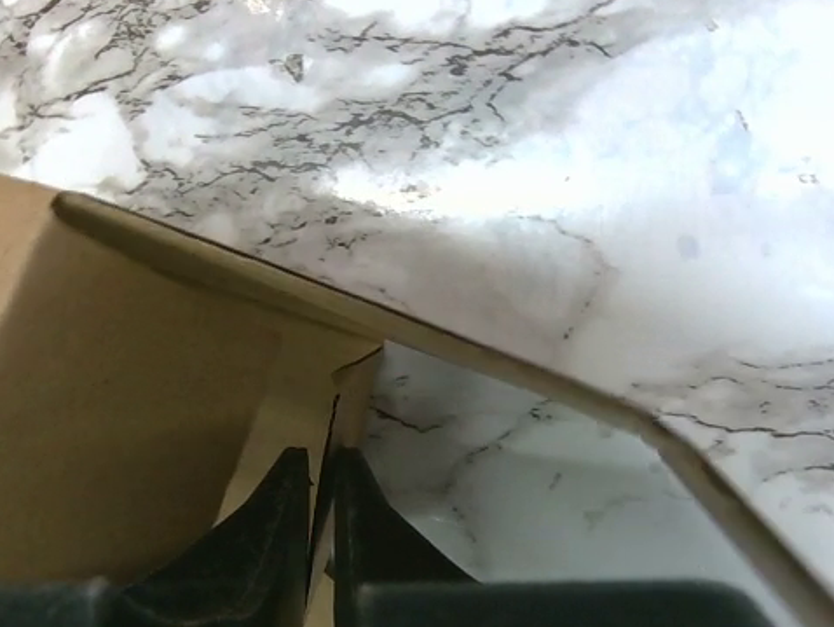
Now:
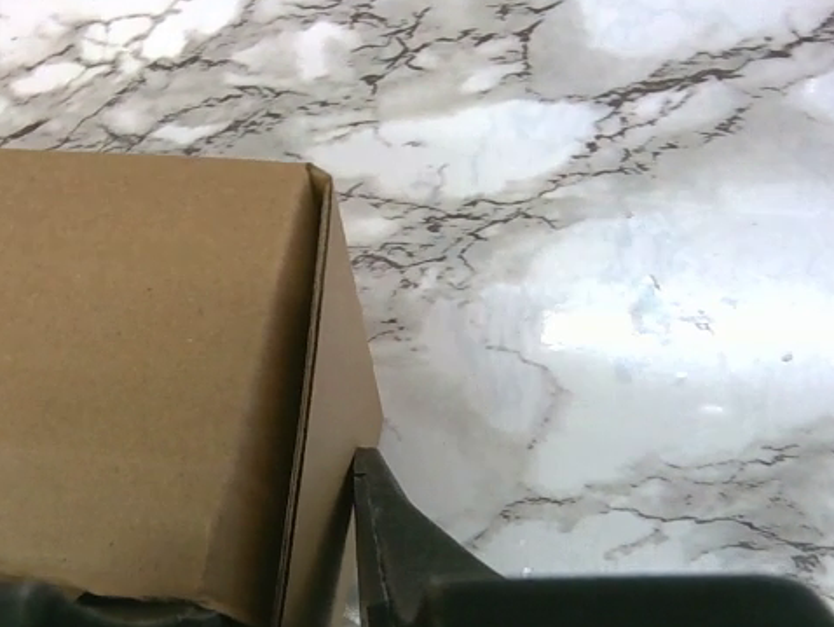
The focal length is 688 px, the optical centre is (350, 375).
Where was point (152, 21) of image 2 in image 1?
out of view
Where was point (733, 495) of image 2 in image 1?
[830, 404]
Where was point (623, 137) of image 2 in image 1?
out of view
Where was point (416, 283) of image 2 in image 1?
[437, 142]
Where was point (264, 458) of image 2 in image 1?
moved
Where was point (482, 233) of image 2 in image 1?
[515, 71]
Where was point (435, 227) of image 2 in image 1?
[459, 70]
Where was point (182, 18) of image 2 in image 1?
out of view
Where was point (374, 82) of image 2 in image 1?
out of view
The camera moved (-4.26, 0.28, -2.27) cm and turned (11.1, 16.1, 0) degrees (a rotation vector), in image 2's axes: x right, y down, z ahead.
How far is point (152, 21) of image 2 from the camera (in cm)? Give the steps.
Match in image 1: out of view, so can't triangulate
Depth: about 19.9 cm
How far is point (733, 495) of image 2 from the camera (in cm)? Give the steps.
Match in image 1: (830, 404)
Lens distortion: small
Without the rotation = (830, 404) rotated by (-11.1, -16.1, 0) degrees = (592, 528)
Parallax in x = 592 - 733 = -141 px
Pixels from centre = 592 - 350 = 242 px
Depth = (focal length * move right - pixels from centre * move ahead) / parallax = (688 * (-4.26) - 242 * (-2.27)) / (-141) = (-2930.88 - (-549.34)) / (-141) = -2381.54 / (-141) = 16.9 cm
